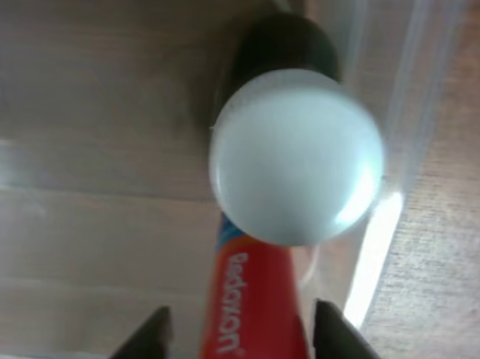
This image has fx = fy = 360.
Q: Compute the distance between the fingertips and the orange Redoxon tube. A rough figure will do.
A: 25 millimetres
